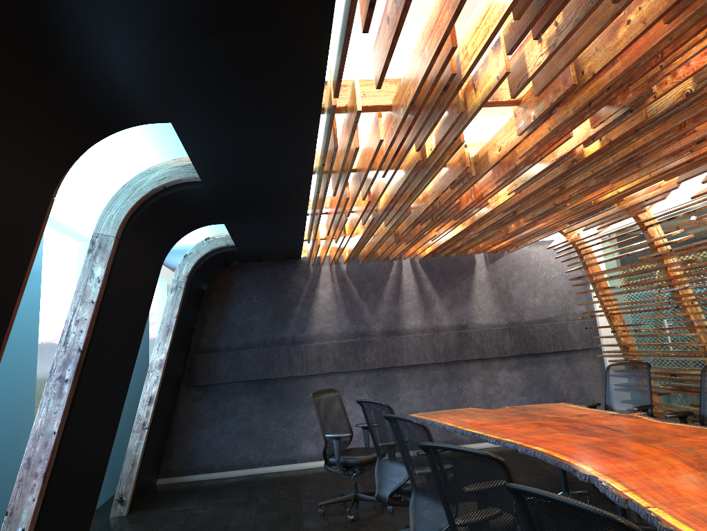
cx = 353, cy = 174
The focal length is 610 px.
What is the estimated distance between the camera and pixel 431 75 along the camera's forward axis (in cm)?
301

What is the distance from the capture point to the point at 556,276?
10055 millimetres

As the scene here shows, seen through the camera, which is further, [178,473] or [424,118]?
[178,473]

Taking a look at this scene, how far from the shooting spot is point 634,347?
8.19 m

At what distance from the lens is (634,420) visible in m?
5.50

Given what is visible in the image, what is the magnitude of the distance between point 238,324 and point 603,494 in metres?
5.43

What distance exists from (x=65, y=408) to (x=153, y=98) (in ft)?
8.43

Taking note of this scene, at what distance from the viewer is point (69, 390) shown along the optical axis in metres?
4.34

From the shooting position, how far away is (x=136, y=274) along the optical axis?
5356 mm

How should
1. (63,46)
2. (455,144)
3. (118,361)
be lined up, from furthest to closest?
(118,361), (455,144), (63,46)

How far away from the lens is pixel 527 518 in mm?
2030

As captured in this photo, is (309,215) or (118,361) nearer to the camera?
(118,361)

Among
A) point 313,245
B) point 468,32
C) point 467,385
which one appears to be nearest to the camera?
point 468,32

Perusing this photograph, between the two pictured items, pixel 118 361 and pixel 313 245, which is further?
pixel 313 245

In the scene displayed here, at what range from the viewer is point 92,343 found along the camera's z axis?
4560 mm

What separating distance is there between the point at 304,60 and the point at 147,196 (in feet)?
8.17

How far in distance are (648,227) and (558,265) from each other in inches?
144

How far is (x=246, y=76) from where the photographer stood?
304 centimetres

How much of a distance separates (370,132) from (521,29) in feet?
5.71

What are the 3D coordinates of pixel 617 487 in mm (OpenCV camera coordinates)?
(1455, 1723, 3336)

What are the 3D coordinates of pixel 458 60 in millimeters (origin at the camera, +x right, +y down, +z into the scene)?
(526, -569, 3025)

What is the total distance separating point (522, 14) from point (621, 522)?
1767 mm

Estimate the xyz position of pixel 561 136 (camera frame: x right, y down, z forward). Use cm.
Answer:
(140, -25, 406)
